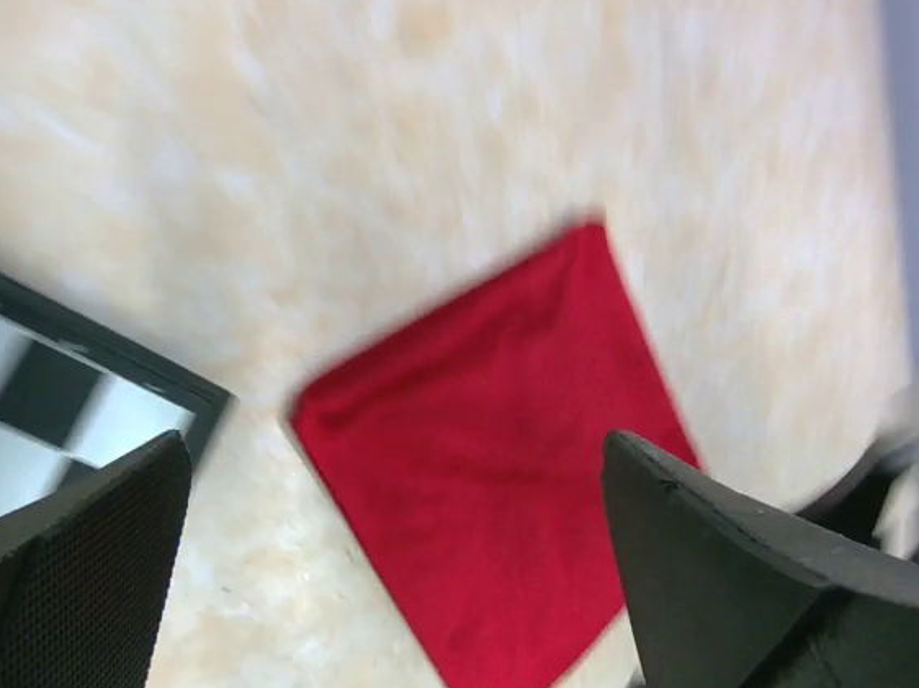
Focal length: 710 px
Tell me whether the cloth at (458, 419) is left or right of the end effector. Right
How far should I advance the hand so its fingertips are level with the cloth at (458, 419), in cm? 15.1 cm
